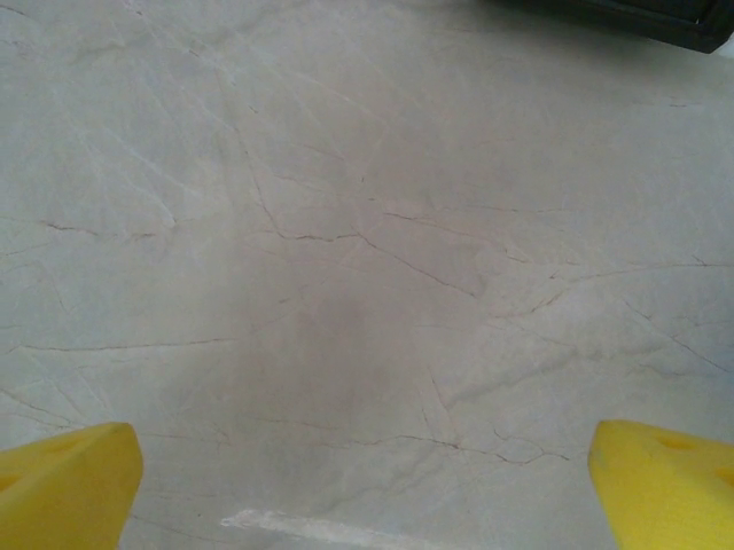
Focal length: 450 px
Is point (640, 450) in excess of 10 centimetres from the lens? No.
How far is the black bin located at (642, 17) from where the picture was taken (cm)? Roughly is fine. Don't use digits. Nineteen centimetres.
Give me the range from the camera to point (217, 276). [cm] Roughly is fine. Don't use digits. Twenty centimetres.
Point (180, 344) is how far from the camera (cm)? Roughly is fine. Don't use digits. Nineteen centimetres.
